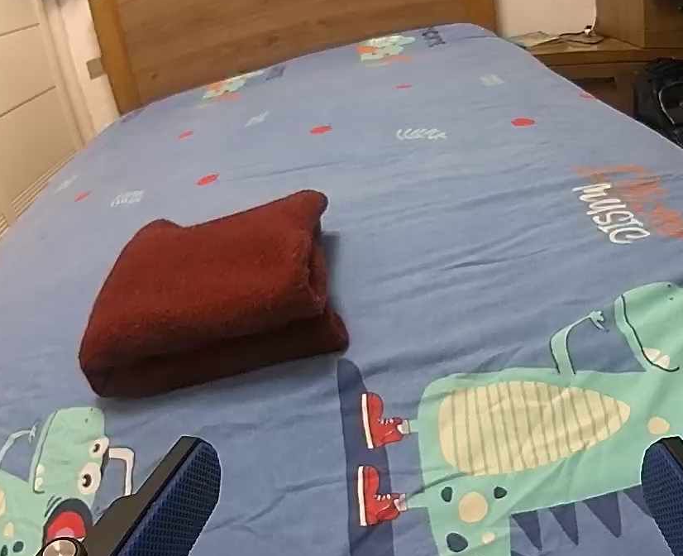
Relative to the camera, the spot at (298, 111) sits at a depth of 117 cm.
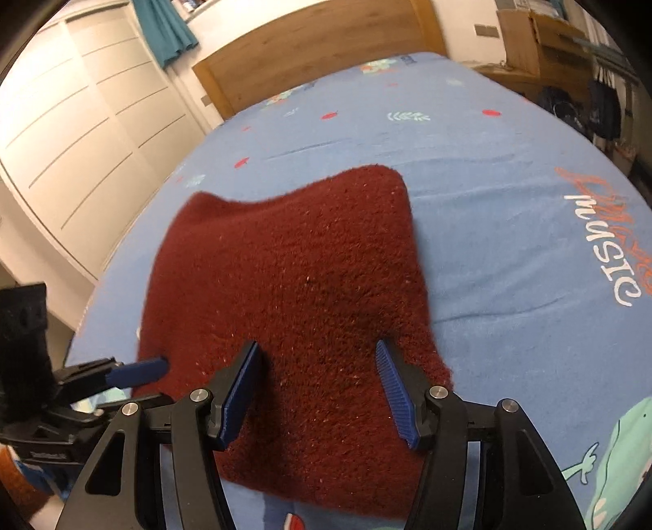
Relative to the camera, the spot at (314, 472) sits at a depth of 10 cm.
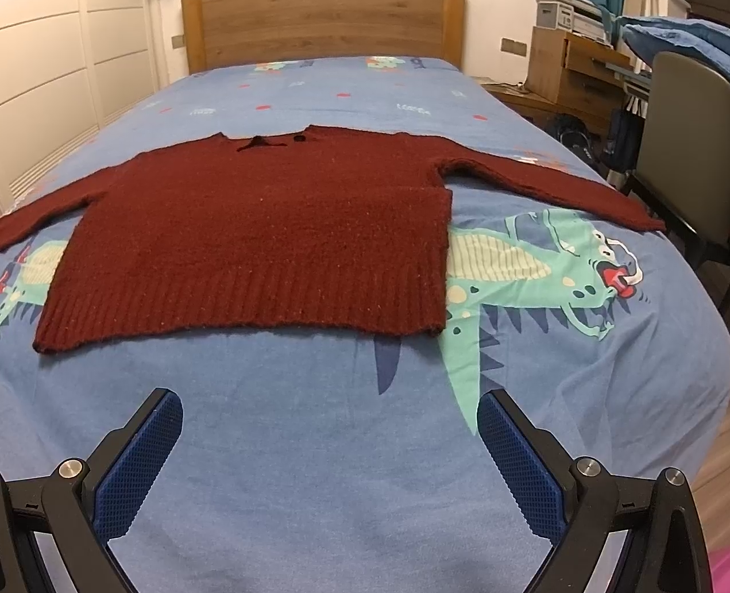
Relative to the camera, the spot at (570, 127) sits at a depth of 148 cm.
